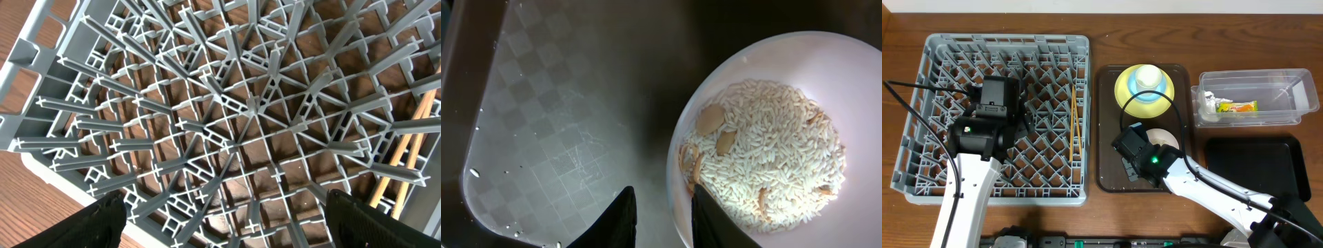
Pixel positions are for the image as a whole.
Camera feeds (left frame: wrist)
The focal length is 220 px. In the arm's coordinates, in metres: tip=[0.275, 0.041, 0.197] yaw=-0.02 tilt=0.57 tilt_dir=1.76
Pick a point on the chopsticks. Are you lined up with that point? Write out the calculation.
Chopsticks: pixel (402, 146)
Going straight down, the gripper lands at: (241, 165)
Offset right in the image ~ 0.181 m
Offset up in the image ~ 0.027 m
Image right, in the arm's axes = (cos(yaw), sin(yaw)) = (cos(-0.02), sin(-0.02)) = (1.000, -0.020)
Image up, in the arm's axes = (-sin(yaw), cos(yaw)) = (0.020, 1.000)
Move = offset right * image right + offset up * image up = 0.181 * (1.000, -0.020) + 0.027 * (0.020, 1.000) = (0.182, 0.023) m
Target = tip + move = (0.275, 0.041) + (0.182, 0.023) = (0.457, 0.064) m
Length of the move = sqrt(0.182**2 + 0.023**2) = 0.183 m
Lined up (within 0.02 m)? 0.183 >= 0.02, so no
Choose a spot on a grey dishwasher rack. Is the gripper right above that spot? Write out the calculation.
Grey dishwasher rack: pixel (241, 103)
Going straight down, the gripper lands at: (241, 165)
Offset right in the image ~ -0.001 m
Offset up in the image ~ 0.082 m
Image right, in the arm's axes = (cos(yaw), sin(yaw)) = (cos(-0.02), sin(-0.02)) = (1.000, -0.020)
Image up, in the arm's axes = (-sin(yaw), cos(yaw)) = (0.020, 1.000)
Move = offset right * image right + offset up * image up = -0.001 * (1.000, -0.020) + 0.082 * (0.020, 1.000) = (0.001, 0.082) m
Target = tip + move = (0.275, 0.041) + (0.001, 0.082) = (0.276, 0.123) m
Length of the move = sqrt(0.001**2 + 0.082**2) = 0.082 m
Lined up (within 0.02 m)? 0.082 >= 0.02, so no
